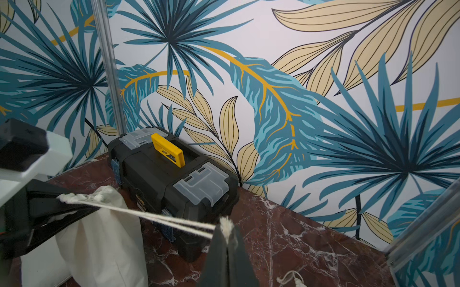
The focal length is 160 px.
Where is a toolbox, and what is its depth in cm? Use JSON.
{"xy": [192, 191], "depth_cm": 38.8}
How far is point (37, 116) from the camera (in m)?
0.551
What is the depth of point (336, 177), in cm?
53.3
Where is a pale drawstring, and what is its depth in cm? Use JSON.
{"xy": [291, 272], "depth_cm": 44.6}
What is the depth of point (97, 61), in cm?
67.1
